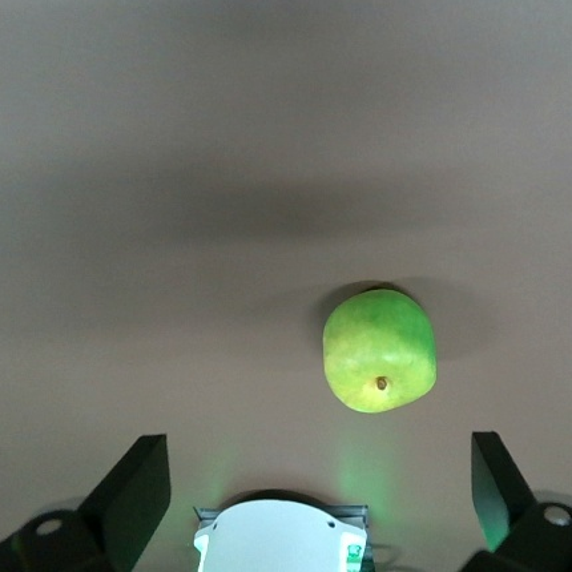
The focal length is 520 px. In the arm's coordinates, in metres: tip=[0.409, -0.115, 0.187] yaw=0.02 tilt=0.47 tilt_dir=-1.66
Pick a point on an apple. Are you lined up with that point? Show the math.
Apple: at (379, 335)
Where the gripper would land: (349, 178)
Gap right in the image ≈ 0.020 m
Gap up in the image ≈ -0.082 m
Image right, in the arm's axes = (cos(yaw), sin(yaw)) = (cos(0.02), sin(0.02)) = (1.000, 0.020)
Image up, in the arm's axes = (-sin(yaw), cos(yaw)) = (-0.020, 1.000)
Move = gap right × image right + gap up × image up = 0.020 × (1.000, 0.020) + (-0.082) × (-0.020, 1.000) = (0.022, -0.082) m
New position = tip + move = (0.409, -0.115) + (0.022, -0.082) = (0.431, -0.197) m
Length of the move = √(0.022² + (-0.082)²) = 0.085 m
Lined up (within 0.02 m)? 0.085 ≥ 0.02, so no
